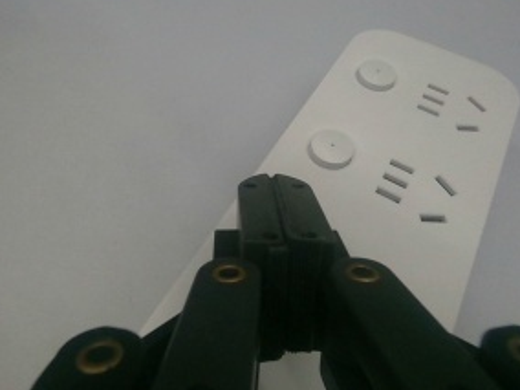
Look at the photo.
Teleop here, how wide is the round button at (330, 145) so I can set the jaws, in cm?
1.5 cm
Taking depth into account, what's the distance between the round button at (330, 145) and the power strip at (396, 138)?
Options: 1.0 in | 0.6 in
1.0 in
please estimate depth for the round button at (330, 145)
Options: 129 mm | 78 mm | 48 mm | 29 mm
129 mm
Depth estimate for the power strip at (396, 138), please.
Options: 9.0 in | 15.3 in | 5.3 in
5.3 in
